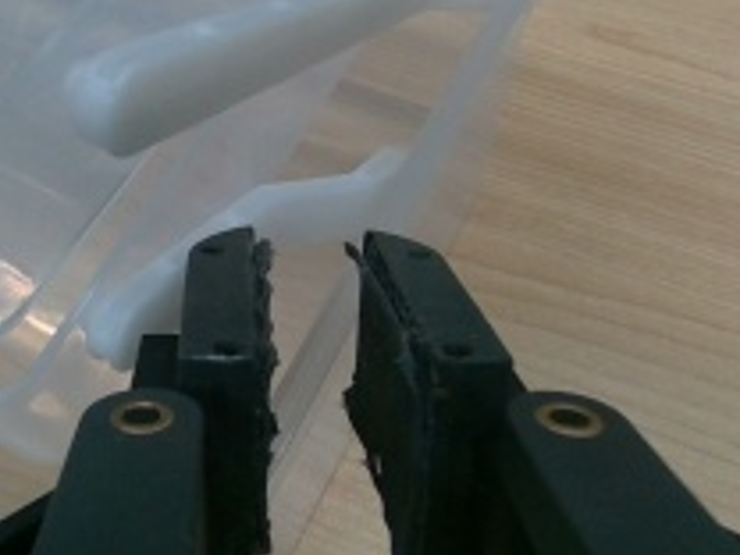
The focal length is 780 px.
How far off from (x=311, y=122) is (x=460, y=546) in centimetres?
18.5

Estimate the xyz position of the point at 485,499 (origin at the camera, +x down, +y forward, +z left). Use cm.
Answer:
(2.2, 8.1, -1.1)

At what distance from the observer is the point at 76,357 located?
21.0cm

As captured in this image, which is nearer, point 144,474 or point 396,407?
point 144,474

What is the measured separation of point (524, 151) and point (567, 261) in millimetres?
41

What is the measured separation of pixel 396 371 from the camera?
0.086 metres

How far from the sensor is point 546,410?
0.075 meters

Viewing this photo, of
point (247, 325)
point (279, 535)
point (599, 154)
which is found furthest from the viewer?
point (599, 154)

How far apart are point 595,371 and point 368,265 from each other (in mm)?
128

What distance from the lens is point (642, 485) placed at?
2.60 inches

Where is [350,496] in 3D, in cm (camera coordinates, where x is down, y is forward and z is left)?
(5.4, 19.6, 0.6)

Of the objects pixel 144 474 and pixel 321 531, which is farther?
pixel 321 531

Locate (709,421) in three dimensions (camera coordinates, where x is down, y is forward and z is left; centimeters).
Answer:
(3.5, 21.0, -8.2)

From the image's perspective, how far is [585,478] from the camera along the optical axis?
6.6 centimetres

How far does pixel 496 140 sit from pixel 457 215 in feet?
0.108

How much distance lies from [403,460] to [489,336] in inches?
0.62

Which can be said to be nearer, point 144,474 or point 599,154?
point 144,474

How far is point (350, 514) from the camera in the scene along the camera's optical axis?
19.4cm

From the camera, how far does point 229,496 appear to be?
79 millimetres

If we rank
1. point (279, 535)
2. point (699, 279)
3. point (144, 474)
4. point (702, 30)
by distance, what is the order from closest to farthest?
point (144, 474)
point (279, 535)
point (699, 279)
point (702, 30)

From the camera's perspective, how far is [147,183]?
0.781ft

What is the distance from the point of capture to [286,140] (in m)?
0.246

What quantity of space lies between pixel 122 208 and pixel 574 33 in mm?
165
